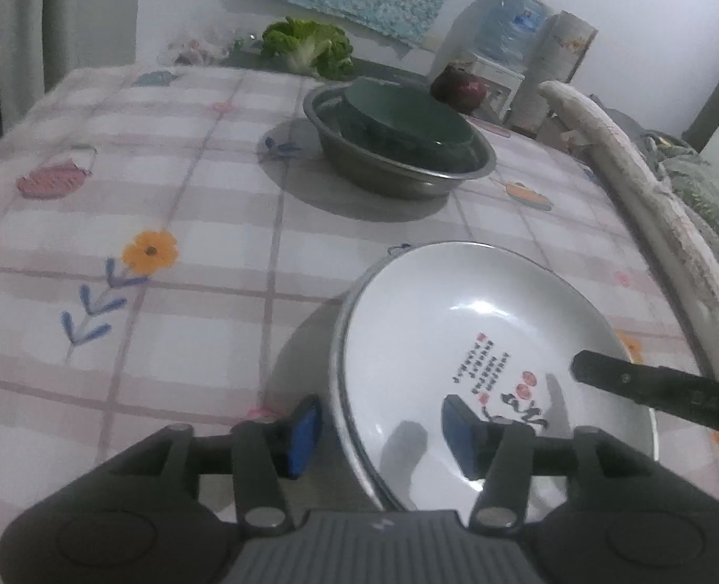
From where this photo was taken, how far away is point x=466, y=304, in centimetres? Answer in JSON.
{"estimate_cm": 21.9}

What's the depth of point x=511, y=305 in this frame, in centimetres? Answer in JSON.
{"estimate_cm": 22.4}

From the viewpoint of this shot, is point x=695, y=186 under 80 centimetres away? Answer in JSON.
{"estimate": true}

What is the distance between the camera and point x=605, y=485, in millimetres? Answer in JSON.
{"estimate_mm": 59}

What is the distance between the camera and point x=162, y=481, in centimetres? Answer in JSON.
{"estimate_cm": 6.5}

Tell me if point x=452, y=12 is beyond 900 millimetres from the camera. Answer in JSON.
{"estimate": true}

